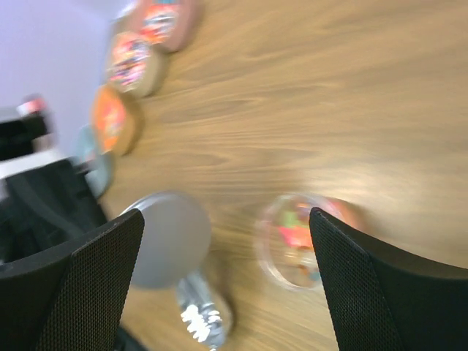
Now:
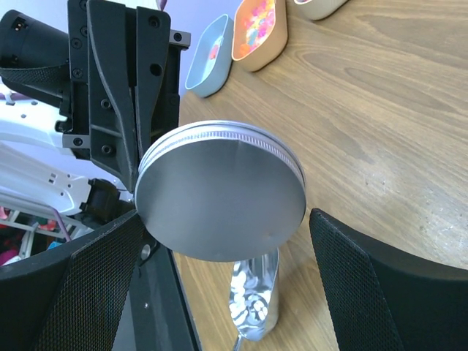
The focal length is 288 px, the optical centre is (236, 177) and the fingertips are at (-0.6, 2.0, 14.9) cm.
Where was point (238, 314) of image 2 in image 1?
[201, 334]
